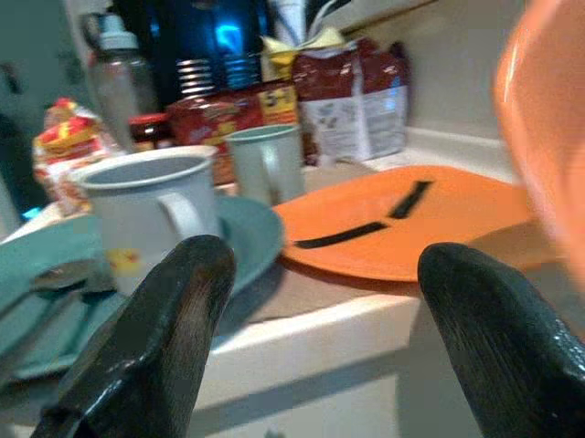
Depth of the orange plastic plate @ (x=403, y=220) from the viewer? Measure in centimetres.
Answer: 30.9 centimetres
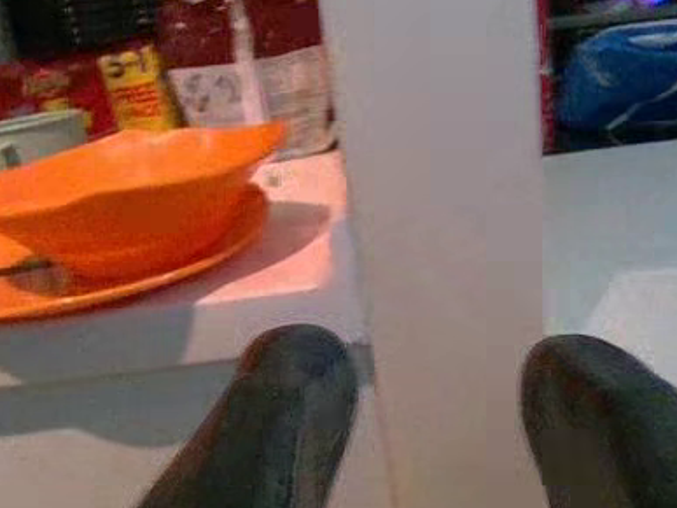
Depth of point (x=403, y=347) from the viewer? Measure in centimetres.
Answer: 36.3 centimetres
